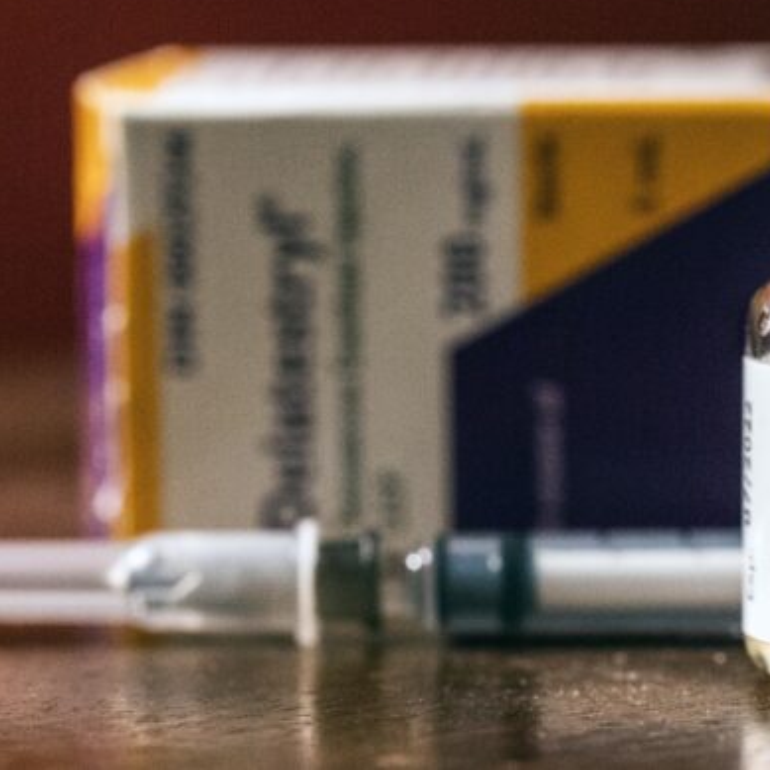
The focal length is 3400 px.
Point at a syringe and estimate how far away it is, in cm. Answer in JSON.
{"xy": [580, 582], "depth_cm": 27.1}
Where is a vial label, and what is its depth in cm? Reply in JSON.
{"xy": [765, 501], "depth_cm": 25.1}
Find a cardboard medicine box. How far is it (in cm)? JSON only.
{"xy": [426, 284], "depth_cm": 29.2}
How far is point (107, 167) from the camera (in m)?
0.293
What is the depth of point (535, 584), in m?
0.271
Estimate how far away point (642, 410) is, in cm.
29.2
